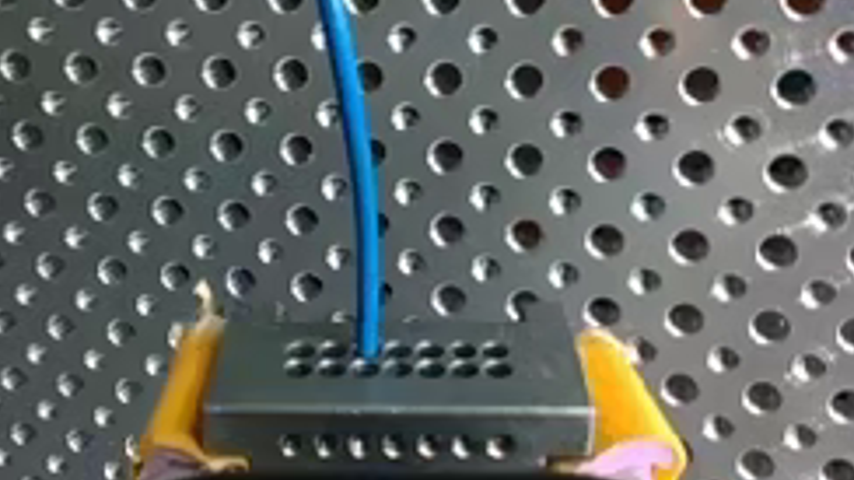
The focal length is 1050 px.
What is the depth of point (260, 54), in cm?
27.1
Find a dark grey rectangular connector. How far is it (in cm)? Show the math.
Location: (467, 401)
Opposite edges: (211, 388), (586, 388)
Apparent span = 586 - 211 = 375 px
Actual span ~ 4.0 cm
Depth = focal length * actual span / apparent span = 1050 * 4.0 / 375 = 11.2 cm
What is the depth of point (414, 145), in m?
0.269
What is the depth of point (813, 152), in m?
0.244
